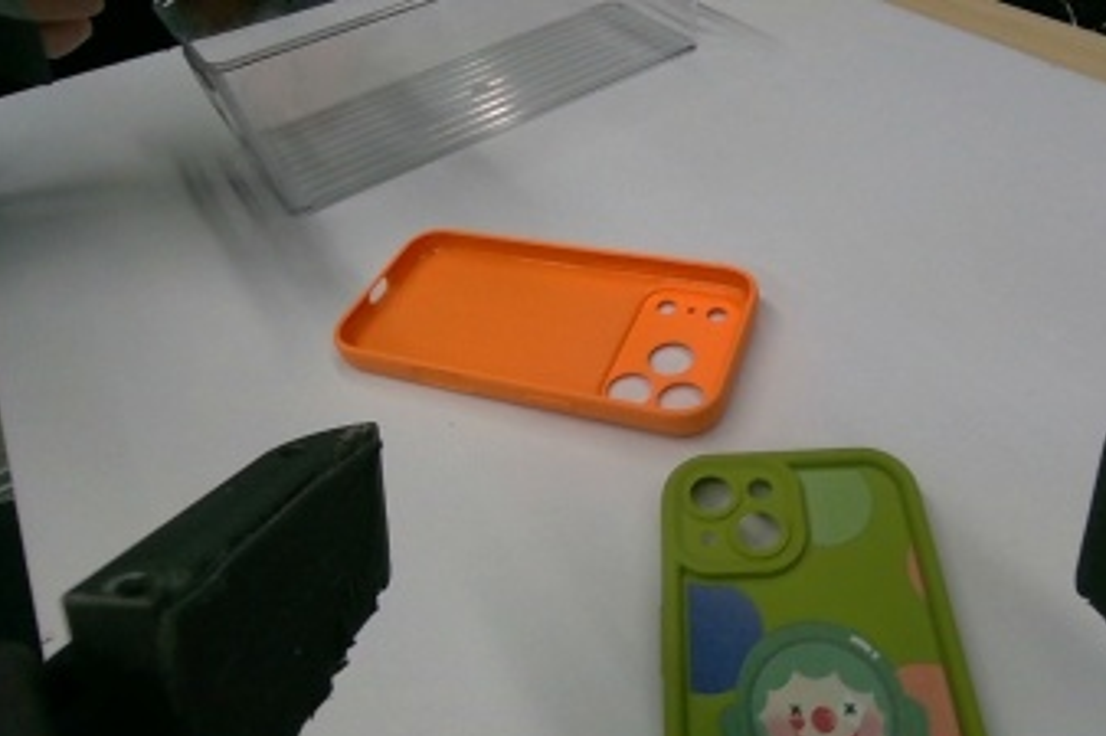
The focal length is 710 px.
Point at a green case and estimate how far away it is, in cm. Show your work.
Pixel: (809, 629)
Opposite edges: (662, 616), (950, 616)
Size in the image = 950 − 662 = 288 px
True size ≈ 7.4 cm
Distance = focal length × true size / size in the image = 710 × 7.4 / 288 = 18.2 cm
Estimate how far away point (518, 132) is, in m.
0.37
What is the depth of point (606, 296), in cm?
28.3
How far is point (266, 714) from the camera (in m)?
0.06
